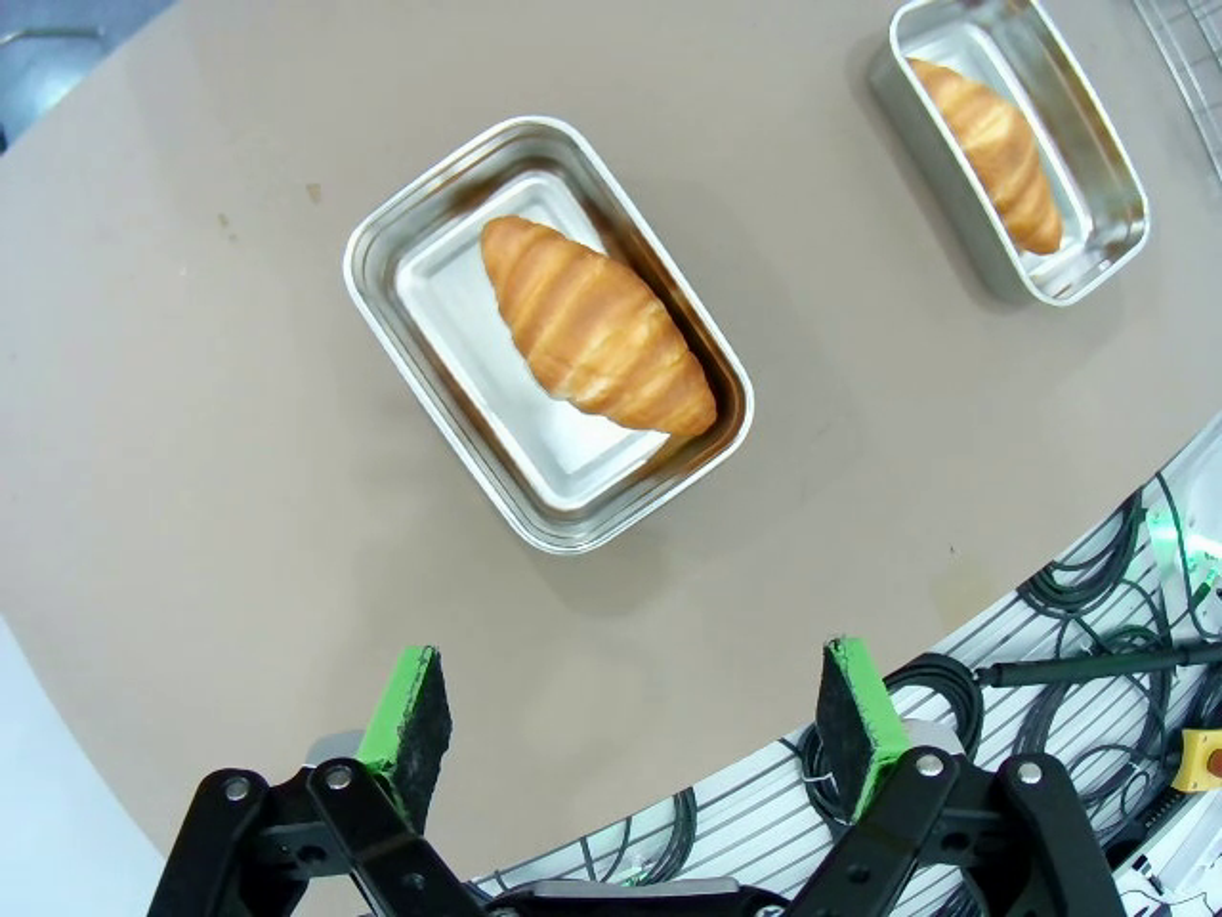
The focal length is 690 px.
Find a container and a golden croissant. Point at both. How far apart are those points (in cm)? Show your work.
Container: at (569, 478), depth ≈ 36.5 cm
Golden croissant: at (592, 329), depth ≈ 31.0 cm
Gap in the image plane ≈ 7.0 cm
Depth gap = 36.5 - 31.0 = 5.5 cm
Straight-line distance = √(gap in the image plane² + depth gap²) = √(7.0² + 5.5²) = 8.9 cm
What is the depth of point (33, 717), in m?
0.360
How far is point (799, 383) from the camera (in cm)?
36.6
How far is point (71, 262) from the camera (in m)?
0.330
